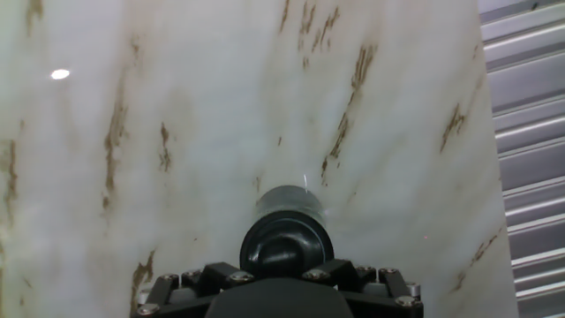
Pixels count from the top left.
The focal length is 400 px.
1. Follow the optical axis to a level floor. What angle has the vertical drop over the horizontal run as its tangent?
71°
